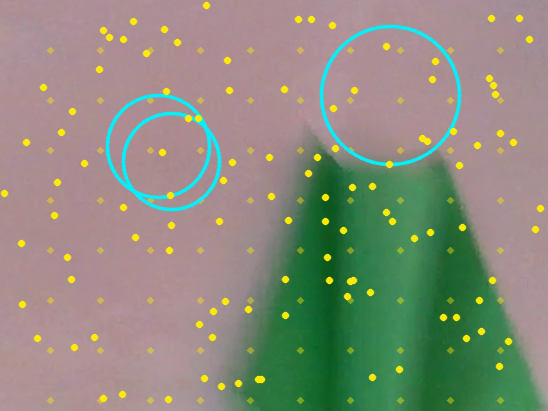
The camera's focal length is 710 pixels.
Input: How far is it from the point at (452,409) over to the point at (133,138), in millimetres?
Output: 150 mm
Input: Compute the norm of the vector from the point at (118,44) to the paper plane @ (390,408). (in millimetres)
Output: 168 mm
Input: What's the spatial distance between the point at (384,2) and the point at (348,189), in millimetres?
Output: 82 mm
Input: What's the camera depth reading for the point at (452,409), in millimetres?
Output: 256 mm
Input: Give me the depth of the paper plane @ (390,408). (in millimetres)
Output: 251 mm
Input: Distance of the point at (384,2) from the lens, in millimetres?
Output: 298 mm
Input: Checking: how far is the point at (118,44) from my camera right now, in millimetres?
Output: 273 mm
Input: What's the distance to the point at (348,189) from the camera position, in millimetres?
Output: 272 mm
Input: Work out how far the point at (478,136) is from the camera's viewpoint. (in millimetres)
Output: 289 mm
